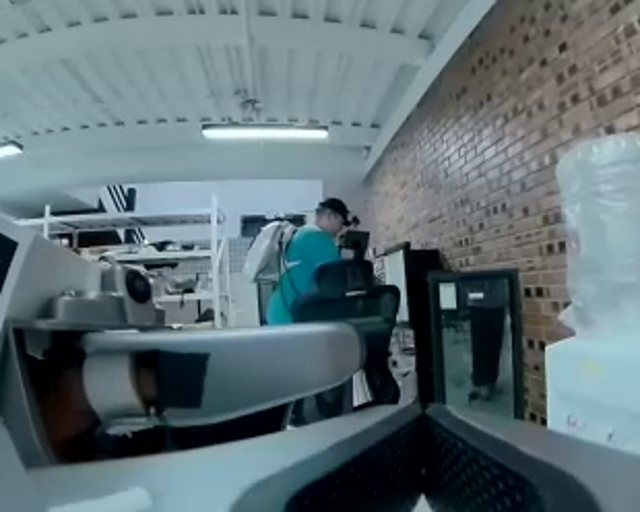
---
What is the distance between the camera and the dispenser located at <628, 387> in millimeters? 345 mm
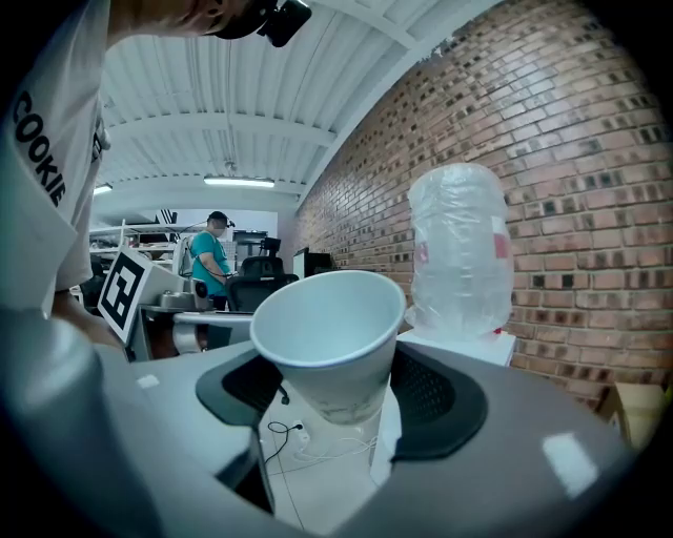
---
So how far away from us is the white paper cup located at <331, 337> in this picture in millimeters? 93 mm
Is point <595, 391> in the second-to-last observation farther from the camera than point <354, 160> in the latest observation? No
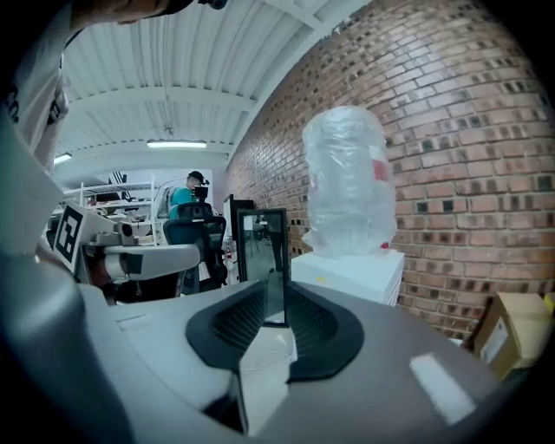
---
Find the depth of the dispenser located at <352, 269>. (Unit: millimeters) 277 mm
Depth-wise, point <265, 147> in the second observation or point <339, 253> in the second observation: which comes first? Point <339, 253> in the second observation
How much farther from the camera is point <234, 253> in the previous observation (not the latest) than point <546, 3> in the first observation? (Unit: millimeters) 2596 mm
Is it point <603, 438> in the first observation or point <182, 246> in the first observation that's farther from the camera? Point <182, 246> in the first observation
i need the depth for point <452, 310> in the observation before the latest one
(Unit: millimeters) 310 mm
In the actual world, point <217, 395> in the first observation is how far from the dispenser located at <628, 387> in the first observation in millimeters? 635 mm
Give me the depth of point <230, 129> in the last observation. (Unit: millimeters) 2378 mm
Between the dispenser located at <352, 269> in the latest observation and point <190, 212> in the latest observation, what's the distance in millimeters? 1048 mm
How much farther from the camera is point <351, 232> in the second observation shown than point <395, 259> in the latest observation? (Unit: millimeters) 1099 mm
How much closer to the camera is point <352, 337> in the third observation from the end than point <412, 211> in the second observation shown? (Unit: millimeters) 303 mm
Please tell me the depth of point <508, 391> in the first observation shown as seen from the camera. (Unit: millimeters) 1011 mm
